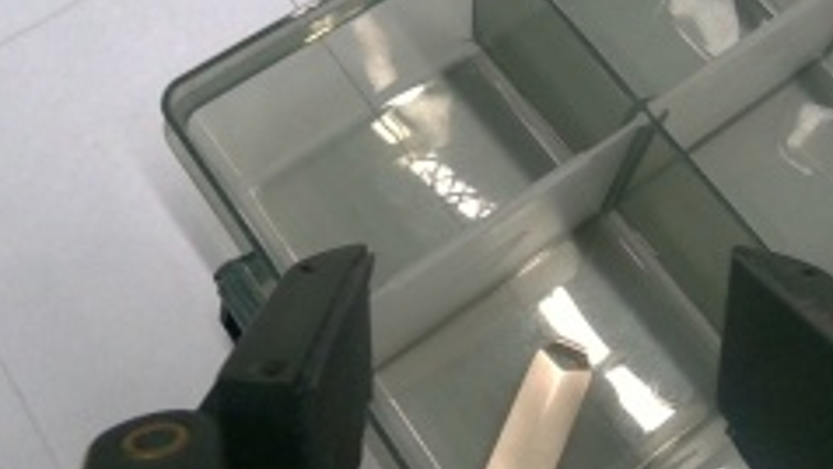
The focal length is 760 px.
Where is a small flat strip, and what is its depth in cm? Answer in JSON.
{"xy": [533, 439], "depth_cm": 14.2}
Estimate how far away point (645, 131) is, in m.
0.123
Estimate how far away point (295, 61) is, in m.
0.136
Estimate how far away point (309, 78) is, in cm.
14.6
